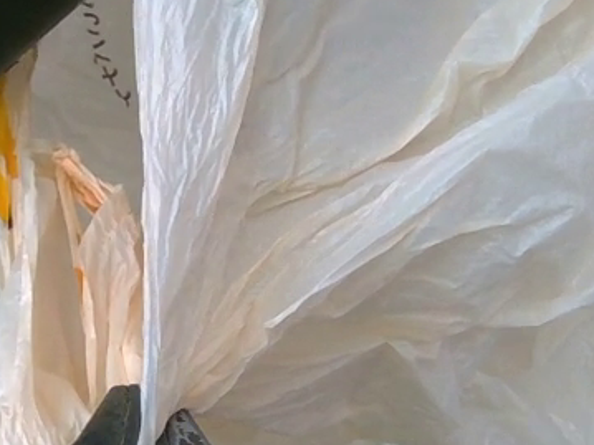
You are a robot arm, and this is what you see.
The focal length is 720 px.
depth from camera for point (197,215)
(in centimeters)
Approx. 12.9 centimeters
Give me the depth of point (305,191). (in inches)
Approx. 6.3 inches
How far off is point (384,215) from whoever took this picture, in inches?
Approx. 6.6 inches
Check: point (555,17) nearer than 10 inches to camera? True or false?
True
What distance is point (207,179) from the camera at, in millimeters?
Approx. 132 millimeters
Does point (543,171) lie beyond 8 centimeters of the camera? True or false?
True
